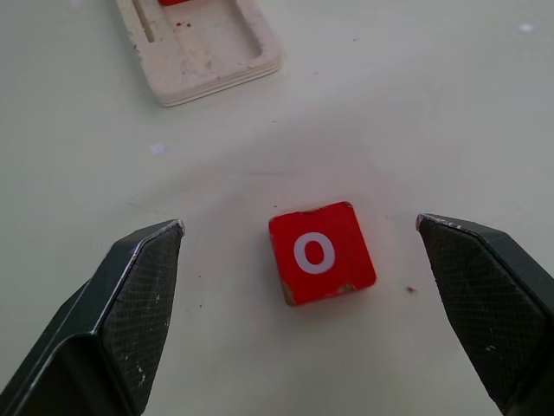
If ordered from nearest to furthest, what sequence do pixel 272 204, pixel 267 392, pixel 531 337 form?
pixel 531 337
pixel 267 392
pixel 272 204

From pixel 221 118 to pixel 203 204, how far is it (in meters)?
0.041

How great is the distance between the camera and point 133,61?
15.9 cm

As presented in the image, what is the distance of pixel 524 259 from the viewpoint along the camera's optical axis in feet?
0.221

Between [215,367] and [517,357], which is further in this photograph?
[215,367]

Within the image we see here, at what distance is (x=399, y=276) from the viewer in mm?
119

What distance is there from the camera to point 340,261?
11.4cm

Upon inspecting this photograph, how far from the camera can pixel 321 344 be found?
11.0 cm

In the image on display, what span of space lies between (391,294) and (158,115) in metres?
0.119

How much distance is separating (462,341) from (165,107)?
0.138 metres

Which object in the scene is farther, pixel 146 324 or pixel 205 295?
pixel 205 295

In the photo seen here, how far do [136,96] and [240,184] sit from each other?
65 millimetres

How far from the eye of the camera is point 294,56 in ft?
0.526

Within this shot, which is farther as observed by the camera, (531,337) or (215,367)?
(215,367)

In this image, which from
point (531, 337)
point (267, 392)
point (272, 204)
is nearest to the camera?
point (531, 337)

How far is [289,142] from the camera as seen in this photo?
14.3cm

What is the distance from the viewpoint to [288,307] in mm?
117

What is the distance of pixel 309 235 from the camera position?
11.8cm

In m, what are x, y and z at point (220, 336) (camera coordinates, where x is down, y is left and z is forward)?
(0.041, 0.017, 0.109)

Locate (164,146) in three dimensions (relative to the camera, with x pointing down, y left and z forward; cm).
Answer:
(-2.6, 4.5, 14.3)

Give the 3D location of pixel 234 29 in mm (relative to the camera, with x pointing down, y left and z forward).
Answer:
(-85, 18, 163)

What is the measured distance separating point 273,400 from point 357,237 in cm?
5.8
